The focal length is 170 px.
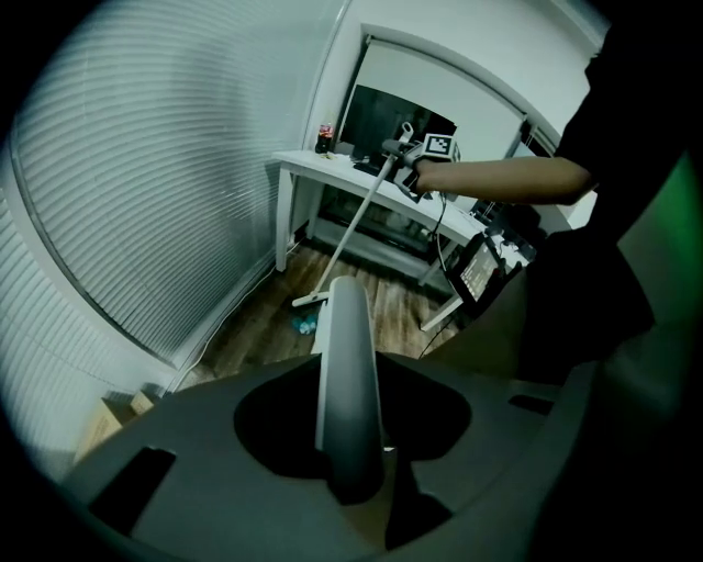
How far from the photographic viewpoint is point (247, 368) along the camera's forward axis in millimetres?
652

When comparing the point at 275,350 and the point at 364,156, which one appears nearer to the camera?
the point at 275,350

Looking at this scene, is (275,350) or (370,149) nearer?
(275,350)

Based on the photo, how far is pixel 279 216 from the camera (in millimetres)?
835

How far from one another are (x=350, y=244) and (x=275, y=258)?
0.681 m

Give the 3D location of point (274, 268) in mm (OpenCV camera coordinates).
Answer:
(-529, -63, 1107)

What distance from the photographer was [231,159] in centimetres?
46.0

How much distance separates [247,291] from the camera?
3.017ft

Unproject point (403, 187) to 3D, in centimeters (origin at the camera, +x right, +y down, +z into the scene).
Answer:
(12.4, -20.5, 33.7)

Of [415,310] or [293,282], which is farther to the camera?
[415,310]

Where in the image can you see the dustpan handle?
(349, 385)

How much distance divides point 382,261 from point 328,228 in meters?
0.602

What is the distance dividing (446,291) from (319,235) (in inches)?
53.04

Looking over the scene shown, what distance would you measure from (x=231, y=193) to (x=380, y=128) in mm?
879

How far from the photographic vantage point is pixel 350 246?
1482mm

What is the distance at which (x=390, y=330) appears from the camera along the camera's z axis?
1050 millimetres

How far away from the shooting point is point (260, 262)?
101.7 centimetres

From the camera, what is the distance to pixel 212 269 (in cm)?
62.5
